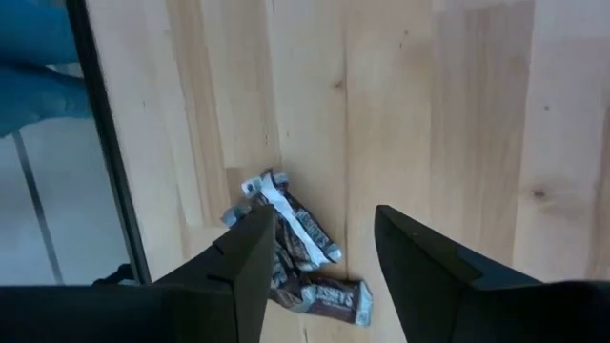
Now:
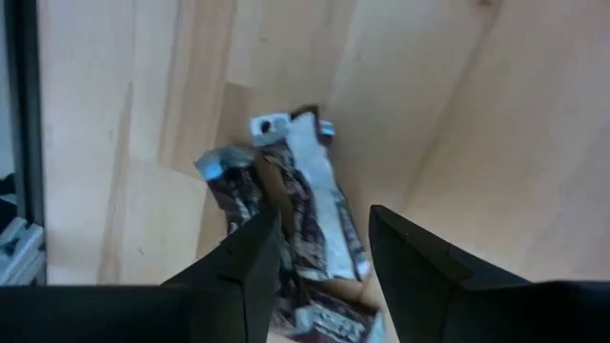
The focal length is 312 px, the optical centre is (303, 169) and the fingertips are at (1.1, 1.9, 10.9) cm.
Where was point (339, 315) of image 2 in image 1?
[334, 290]
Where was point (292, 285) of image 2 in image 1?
[295, 276]
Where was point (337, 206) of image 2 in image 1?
[301, 220]
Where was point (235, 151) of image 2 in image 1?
[241, 204]
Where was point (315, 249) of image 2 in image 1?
[301, 249]
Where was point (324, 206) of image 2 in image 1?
[293, 222]
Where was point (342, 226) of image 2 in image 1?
[309, 230]
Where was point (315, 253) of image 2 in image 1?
[302, 252]
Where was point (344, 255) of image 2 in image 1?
[316, 247]
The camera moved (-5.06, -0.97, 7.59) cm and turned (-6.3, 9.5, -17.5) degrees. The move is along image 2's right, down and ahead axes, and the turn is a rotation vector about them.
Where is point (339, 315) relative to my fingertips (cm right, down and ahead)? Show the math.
In image 1: (334, 290)
Lens distortion: small
Corrected for the turn = (334, 290) rotated by (6.3, -9.5, 17.5) degrees = (251, 249)
Shift in x = 251 − 339 = -88 px
Pixels from centre = 251 − 303 = -52 px
Depth = (focal length × move right − pixels from centre × move ahead) / shift = (312 × (-5.06) − (-52) × 7.59) / (-88) = (-1578.72 − (-394.68)) / (-88) = -1184.04 / (-88) = 13.5 cm
Right of the camera = (x − centre x) × depth / focal length = (339 − 303) × 13.5 / 312 = 1.6 cm
Down from the camera = (y − centre y) × depth / focal length = (315 − 169) × 13.5 / 312 = 6.3 cm
From the fingertips = (right, down, depth) − fingertips = (1.6, 6.3, 13.5) − (1.1, 1.9, 10.9) = (0.5, 4.4, 2.6) cm
Between the fingers? no
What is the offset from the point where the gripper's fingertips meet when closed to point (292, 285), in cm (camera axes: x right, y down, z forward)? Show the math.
In image 1: (295, 276)
Lens distortion: small
Corrected for the turn = (295, 276) rotated by (6.3, -9.5, 17.5) degrees = (217, 227)
Shift in x = 217 − 292 = -75 px
Pixels from centre = 217 − 303 = -86 px
Depth = (focal length × move right − pixels from centre × move ahead) / shift = (312 × (-5.06) − (-86) × 7.59) / (-75) = (-1578.72 − (-652.74)) / (-75) = -925.98 / (-75) = 12.3 cm
Right of the camera = (x − centre x) × depth / focal length = (292 − 303) × 12.3 / 312 = -0.4 cm
Down from the camera = (y − centre y) × depth / focal length = (285 − 169) × 12.3 / 312 = 4.6 cm
From the fingertips = (right, down, depth) − fingertips = (-0.4, 4.6, 12.3) − (1.1, 1.9, 10.9) = (-1.5, 2.7, 1.4) cm
Between the fingers? no
